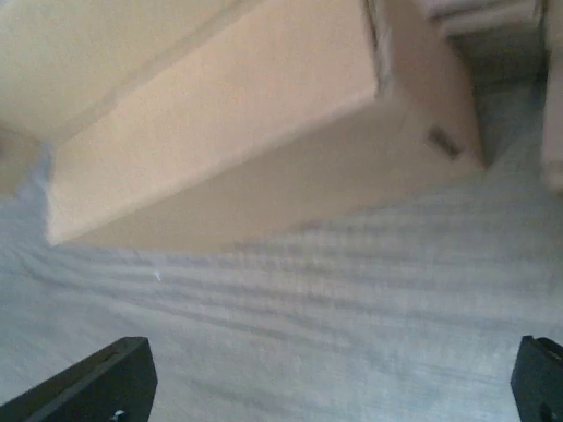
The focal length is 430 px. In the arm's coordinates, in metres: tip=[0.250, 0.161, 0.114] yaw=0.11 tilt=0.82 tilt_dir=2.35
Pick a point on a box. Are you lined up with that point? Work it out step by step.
Box: pixel (321, 106)
Spot straight below the gripper: (467, 326)
Error right in the picture ~ -0.007 m
Error up in the picture ~ 0.064 m
Picture right, in the arm's axes = (cos(yaw), sin(yaw)) = (cos(0.11), sin(0.11)) = (0.994, 0.110)
Picture up, in the arm's axes = (-sin(yaw), cos(yaw)) = (-0.110, 0.994)
Move = error right * picture right + error up * picture up = -0.007 * (0.994, 0.110) + 0.064 * (-0.110, 0.994) = (-0.014, 0.063) m
New position = tip + move = (0.250, 0.161) + (-0.014, 0.063) = (0.236, 0.224) m
Distance to move = sqrt((-0.014)**2 + 0.063**2) = 0.065 m
Lined up (within 0.02 m)? 0.065 >= 0.02, so no
